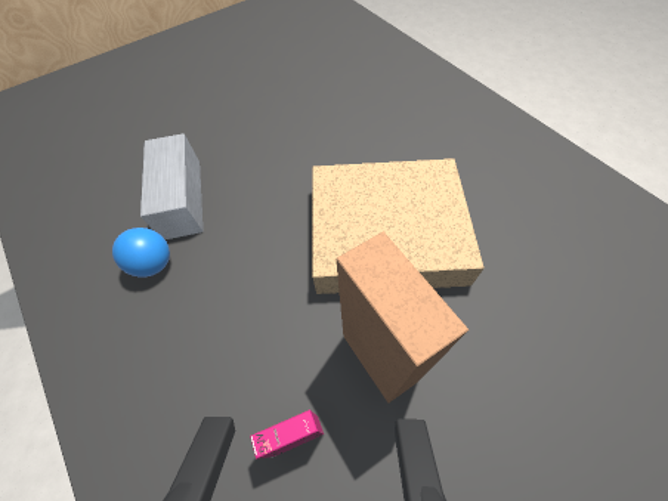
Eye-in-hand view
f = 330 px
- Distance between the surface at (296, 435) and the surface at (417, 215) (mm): 258
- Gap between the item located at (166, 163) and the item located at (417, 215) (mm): 146
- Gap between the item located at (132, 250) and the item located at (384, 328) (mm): 222
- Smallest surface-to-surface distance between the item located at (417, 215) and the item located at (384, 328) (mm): 33
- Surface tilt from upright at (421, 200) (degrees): 90
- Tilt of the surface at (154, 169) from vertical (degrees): 90
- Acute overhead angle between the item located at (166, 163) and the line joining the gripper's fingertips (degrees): 76
